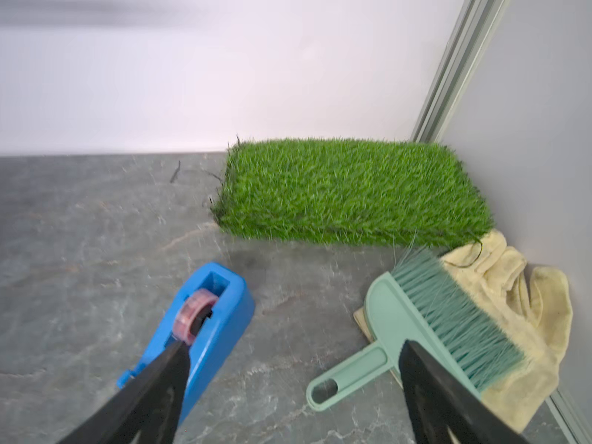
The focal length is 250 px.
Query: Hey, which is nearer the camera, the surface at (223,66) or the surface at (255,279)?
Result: the surface at (255,279)
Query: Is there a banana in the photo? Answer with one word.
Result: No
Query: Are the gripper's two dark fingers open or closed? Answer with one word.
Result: Open
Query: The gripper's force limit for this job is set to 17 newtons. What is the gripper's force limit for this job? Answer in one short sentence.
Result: The gripper's force limit is 17 newtons.
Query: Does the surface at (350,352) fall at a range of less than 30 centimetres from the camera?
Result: yep
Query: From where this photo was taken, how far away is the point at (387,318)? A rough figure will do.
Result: That's 25 centimetres.
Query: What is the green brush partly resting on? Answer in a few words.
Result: A cream-colored cloth or glove
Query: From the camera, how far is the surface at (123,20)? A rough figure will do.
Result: 32 centimetres from the camera.
